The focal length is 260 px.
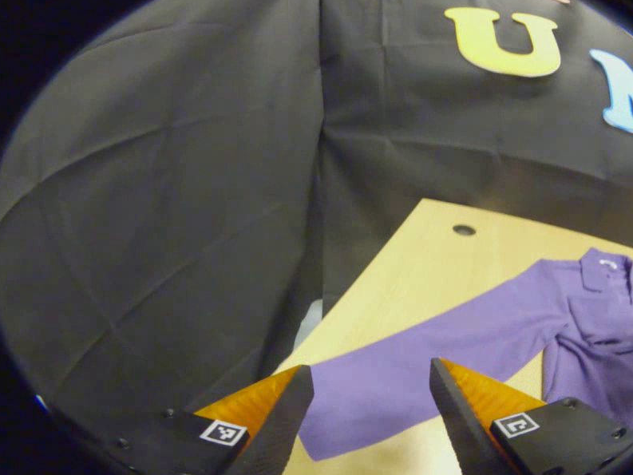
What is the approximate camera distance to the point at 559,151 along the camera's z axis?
1.382ft

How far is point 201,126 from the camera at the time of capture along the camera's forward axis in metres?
0.584

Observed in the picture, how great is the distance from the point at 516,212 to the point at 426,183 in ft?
1.019

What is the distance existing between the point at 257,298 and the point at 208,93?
76.0cm

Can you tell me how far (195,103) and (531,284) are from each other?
35.35 inches

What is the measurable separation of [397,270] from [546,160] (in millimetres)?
578

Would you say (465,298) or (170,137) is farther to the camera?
(170,137)

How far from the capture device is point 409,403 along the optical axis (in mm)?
210

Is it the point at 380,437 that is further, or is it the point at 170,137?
the point at 170,137

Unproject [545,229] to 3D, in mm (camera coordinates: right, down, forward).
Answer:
(609, -36, 483)

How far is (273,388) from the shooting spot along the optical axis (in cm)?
10.9

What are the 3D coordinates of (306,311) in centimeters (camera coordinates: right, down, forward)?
(-5.9, 40.6, 119.3)

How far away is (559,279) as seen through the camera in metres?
0.303

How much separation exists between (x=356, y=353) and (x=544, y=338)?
0.275 metres

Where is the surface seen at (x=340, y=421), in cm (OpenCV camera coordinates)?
(1.4, 22.3, 20.6)

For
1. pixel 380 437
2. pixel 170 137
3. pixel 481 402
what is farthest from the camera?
pixel 170 137

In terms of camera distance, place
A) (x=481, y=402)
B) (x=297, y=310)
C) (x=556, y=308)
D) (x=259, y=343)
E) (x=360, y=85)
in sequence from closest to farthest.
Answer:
(x=481, y=402), (x=556, y=308), (x=360, y=85), (x=259, y=343), (x=297, y=310)

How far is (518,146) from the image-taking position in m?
0.508

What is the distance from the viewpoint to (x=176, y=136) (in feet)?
1.751

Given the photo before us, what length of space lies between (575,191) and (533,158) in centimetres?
16.8

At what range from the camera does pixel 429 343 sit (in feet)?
0.905

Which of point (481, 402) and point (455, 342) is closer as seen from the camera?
point (481, 402)

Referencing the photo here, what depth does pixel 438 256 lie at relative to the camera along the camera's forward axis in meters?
0.449
